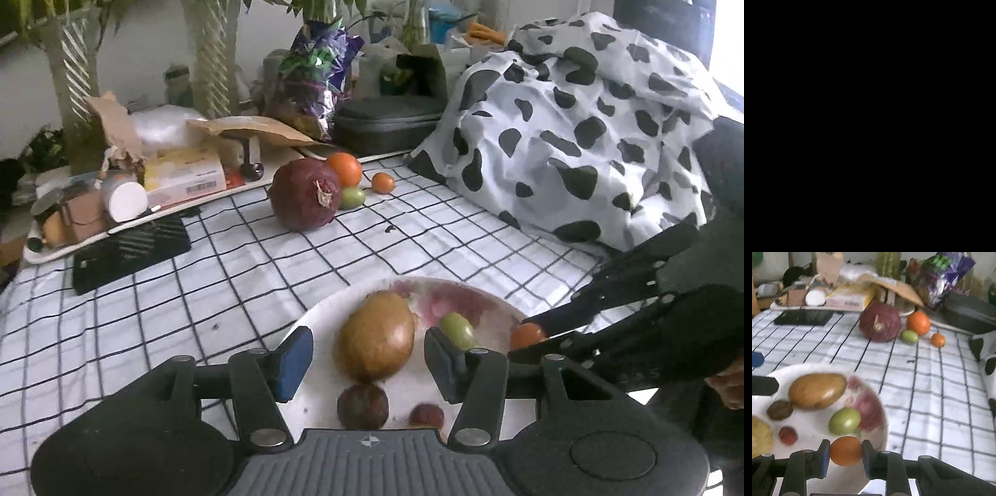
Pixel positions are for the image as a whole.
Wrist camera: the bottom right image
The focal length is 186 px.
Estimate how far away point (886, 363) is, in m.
0.299
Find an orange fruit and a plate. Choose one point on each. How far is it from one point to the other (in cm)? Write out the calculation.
Orange fruit: pixel (845, 450), depth ≈ 12.7 cm
Plate: pixel (880, 410), depth ≈ 20.2 cm
Difference across the image ≈ 4.5 cm
Depth difference = 20.2 - 12.7 = 7.5 cm
Distance = sqrt(difference across the image^2 + depth difference^2) = sqrt(4.5^2 + 7.5^2) = 8.7 cm
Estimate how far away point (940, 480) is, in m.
0.062
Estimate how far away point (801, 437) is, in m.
0.214
